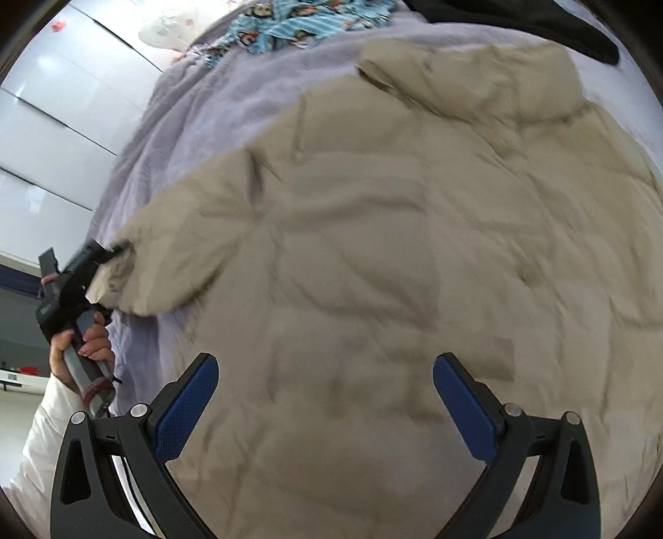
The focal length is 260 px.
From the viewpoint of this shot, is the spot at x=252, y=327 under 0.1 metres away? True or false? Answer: false
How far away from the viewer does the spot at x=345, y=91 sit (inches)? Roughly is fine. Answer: 7
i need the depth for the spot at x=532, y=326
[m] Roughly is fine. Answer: 0.11
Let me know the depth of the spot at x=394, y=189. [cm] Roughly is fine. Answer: 15
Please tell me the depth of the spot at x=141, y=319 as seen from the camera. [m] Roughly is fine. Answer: 0.27
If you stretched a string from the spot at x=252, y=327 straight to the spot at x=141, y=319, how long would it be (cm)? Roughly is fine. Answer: 20
